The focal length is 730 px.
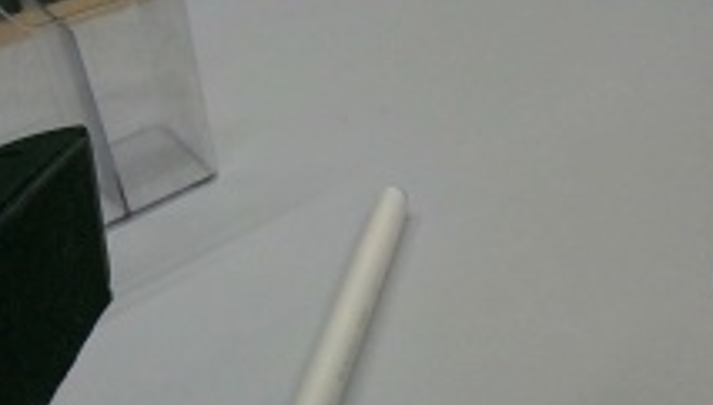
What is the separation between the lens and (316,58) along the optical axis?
15.79 inches

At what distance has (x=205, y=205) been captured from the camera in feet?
0.992

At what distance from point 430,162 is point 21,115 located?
161mm

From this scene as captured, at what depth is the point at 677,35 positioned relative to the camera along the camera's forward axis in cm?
39.2

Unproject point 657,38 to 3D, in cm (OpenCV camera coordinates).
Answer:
(16.4, -8.9, 39.2)

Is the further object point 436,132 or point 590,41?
point 590,41

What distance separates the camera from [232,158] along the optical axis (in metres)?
0.330

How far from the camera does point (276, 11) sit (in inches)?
17.81

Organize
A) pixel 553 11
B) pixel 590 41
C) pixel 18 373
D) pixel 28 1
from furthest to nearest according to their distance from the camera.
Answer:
pixel 553 11 → pixel 590 41 → pixel 28 1 → pixel 18 373

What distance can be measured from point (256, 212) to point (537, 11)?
0.753 ft

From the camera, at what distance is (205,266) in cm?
27.4

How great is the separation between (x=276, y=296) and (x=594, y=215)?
0.125m

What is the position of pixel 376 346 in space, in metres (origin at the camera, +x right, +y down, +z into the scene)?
(0.006, 0.046, 0.236)

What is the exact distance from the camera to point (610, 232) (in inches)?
10.66

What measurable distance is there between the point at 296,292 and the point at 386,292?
3.2 cm

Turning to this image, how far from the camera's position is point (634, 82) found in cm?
35.7

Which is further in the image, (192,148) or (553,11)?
(553,11)

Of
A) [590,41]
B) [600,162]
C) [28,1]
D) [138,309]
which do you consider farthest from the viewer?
[590,41]

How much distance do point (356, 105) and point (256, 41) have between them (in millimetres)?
98

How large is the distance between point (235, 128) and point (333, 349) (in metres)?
0.158

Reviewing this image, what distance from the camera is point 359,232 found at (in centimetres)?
28.2

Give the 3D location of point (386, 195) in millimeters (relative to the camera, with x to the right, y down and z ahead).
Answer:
(11, -3, 277)

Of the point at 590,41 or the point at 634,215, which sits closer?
the point at 634,215
